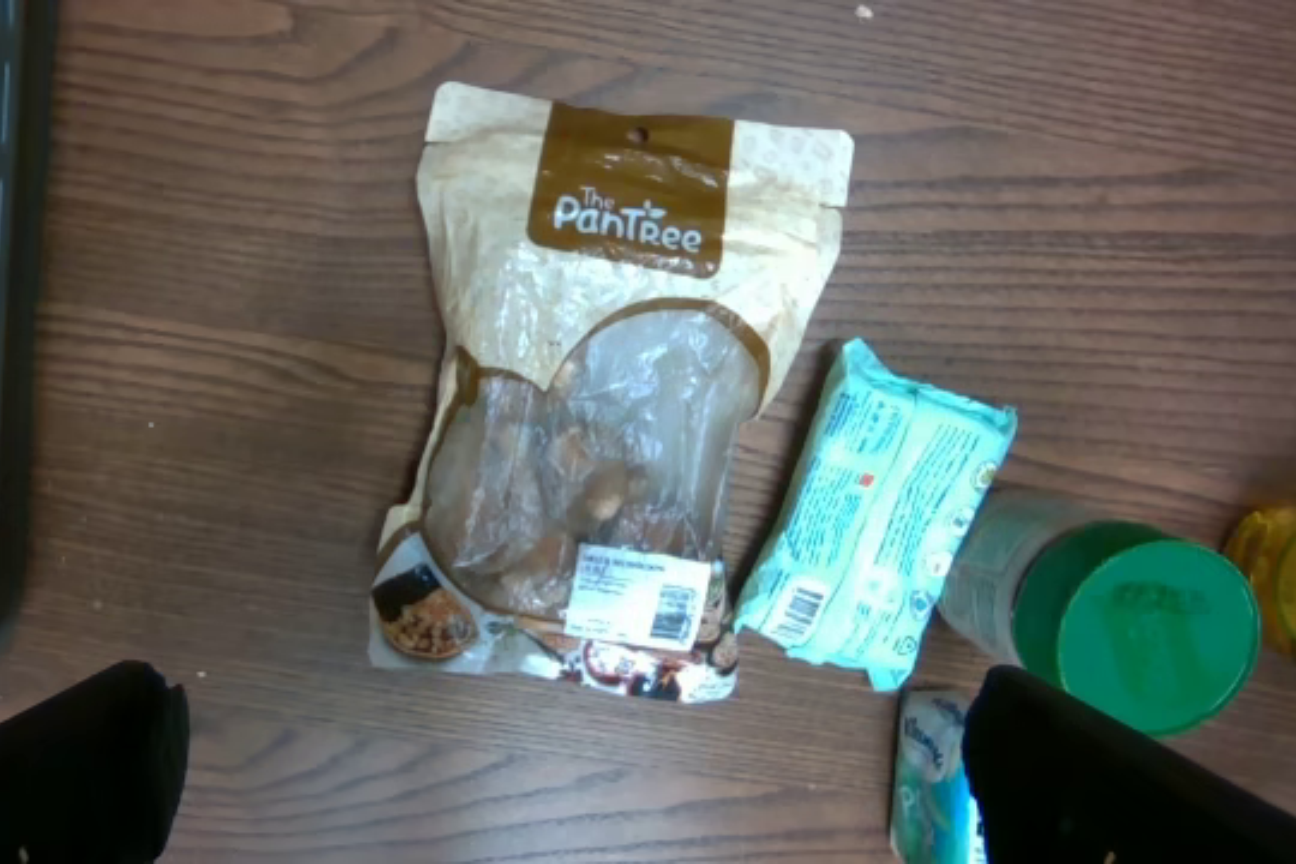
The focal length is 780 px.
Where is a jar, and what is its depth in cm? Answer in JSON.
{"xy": [1088, 598], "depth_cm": 24.2}
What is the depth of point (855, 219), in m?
0.309
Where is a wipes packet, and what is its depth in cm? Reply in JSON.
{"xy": [934, 824], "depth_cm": 30.1}
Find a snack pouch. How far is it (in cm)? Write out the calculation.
Position in the image: (634, 231)
Opposite edges: (570, 678), (640, 118)
Size in pixels = sqrt((640 - 570)^2 + (678 - 118)^2) = 564 px
True size: about 21.4 cm
Depth = focal length * true size / size in pixels = 780 * 21.4 / 564 = 29.6 cm
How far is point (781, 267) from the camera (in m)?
0.284
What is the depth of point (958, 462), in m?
0.293
